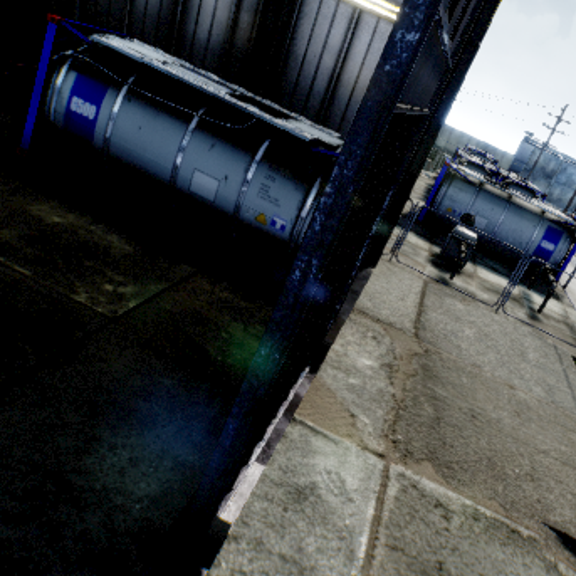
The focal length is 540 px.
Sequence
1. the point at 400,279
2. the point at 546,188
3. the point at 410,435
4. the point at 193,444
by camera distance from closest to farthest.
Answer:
the point at 193,444
the point at 410,435
the point at 400,279
the point at 546,188

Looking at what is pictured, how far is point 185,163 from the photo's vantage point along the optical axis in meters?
11.2

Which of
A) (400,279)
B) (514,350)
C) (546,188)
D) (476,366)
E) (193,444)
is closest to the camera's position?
(193,444)

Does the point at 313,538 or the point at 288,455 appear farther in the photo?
the point at 288,455

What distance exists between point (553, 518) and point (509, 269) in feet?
55.4

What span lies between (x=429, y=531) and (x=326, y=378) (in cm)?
287

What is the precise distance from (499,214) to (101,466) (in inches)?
827

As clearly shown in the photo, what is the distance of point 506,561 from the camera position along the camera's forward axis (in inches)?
258

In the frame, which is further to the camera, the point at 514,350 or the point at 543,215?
the point at 543,215

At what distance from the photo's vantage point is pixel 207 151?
1100cm

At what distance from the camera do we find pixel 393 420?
8.38 meters

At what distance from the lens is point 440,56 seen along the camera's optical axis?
5.51m

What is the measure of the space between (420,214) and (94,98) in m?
15.9

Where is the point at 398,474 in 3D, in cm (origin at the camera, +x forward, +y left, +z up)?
(730, -153, -249)

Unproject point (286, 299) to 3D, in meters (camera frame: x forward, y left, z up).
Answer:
(3.97, -0.01, -0.07)

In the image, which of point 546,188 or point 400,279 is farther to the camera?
point 546,188

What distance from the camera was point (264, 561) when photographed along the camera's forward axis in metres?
5.49

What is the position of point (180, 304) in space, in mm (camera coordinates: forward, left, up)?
(9178, 1709, -238)

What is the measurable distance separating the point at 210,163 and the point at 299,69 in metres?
4.07

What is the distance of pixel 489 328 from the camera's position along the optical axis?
13659 mm

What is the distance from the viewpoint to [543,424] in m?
10.0

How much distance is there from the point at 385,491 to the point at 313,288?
4.14m

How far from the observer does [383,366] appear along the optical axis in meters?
9.78
